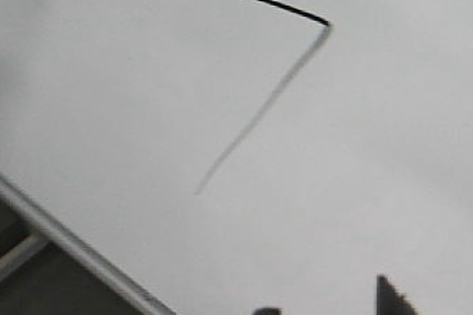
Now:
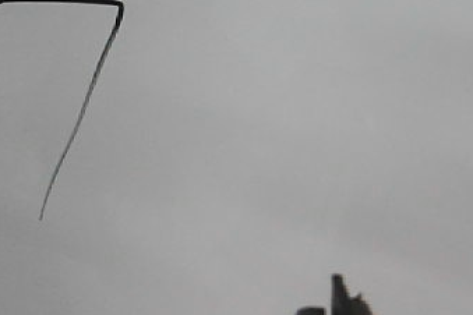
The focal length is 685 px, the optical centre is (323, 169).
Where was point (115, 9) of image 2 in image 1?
[321, 26]
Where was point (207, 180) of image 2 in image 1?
[365, 214]
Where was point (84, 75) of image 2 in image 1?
[274, 79]
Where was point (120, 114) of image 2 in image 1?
[298, 126]
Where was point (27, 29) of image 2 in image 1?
[232, 19]
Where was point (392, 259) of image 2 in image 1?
out of view
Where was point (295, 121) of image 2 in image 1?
[470, 191]
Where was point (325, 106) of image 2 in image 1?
out of view
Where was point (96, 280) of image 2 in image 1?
[235, 265]
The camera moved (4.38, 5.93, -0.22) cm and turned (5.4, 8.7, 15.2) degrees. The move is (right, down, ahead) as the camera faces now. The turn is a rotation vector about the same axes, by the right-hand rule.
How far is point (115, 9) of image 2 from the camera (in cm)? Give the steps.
Match in image 1: (321, 26)
Lens distortion: small
With the camera's turn undone = (321, 26) rotated by (-5.4, -8.7, -15.2) degrees = (189, 109)
Disparity in y = 109 - 9 = 100 px
Pixels from centre = 109 - 169 = -60 px
Depth = (focal length * move down - pixels from centre * move ahead) / disparity = (685 * 5.93 - (-60) * (-0.22)) / 100 = (4062.05 - 13.2) / 100 = 4048.85 / 100 = 40.5 cm
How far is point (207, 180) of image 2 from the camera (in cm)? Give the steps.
Match in image 1: (365, 214)
Lens distortion: small
With the camera's turn undone = (365, 214) rotated by (-5.4, -8.7, -15.2) degrees = (281, 280)
Disparity in y = 280 - 180 = 100 px
Pixels from centre = 280 - 169 = 111 px
Depth = (focal length * move down - pixels from centre * move ahead) / disparity = (685 * 5.93 - 111 * (-0.22)) / 100 = (4062.05 - (-24.42)) / 100 = 4086.47 / 100 = 40.9 cm
